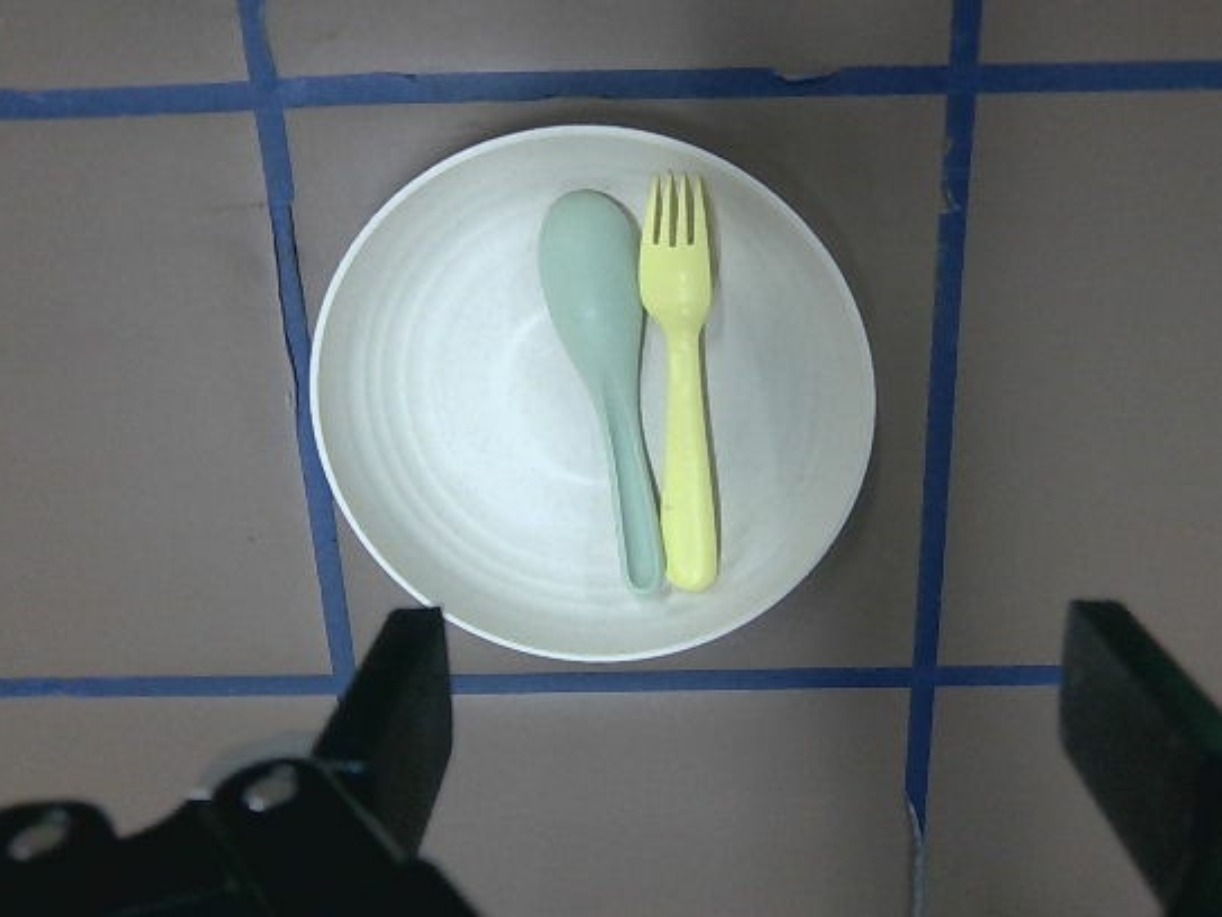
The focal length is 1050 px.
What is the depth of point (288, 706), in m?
0.443
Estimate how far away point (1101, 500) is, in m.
0.410
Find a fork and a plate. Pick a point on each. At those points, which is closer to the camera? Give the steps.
Fork: pixel (677, 232), depth: about 35.8 cm
Plate: pixel (459, 432), depth: about 40.0 cm
Depths: 35.8 < 40.0
Closer: fork
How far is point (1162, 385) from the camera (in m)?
0.394
